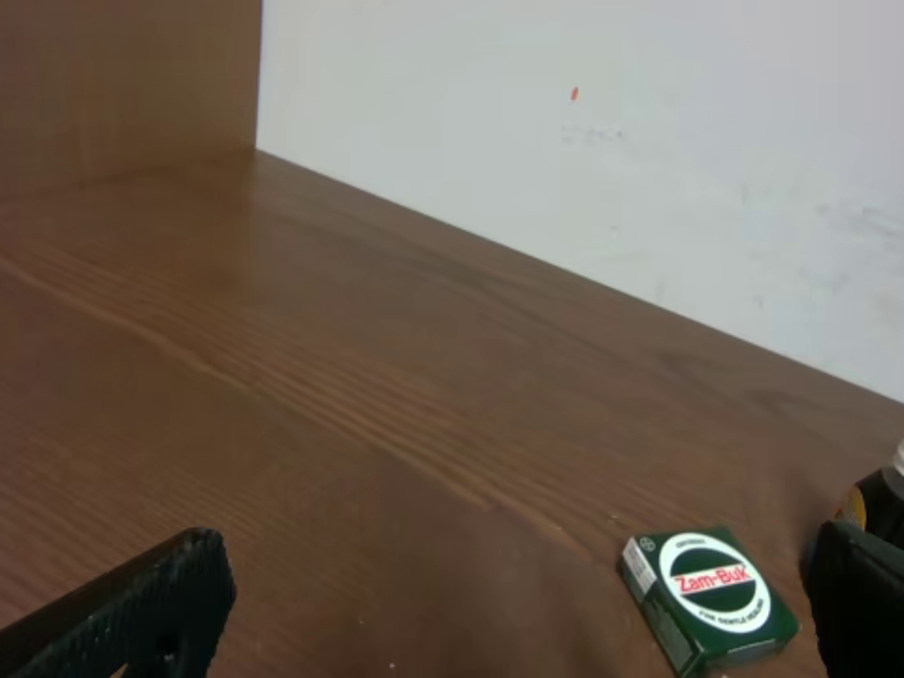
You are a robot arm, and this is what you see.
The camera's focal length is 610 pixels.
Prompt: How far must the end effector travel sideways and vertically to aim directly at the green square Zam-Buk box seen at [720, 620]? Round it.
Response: 10 cm to the right and 16 cm down

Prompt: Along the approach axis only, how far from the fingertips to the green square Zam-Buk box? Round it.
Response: 12 cm

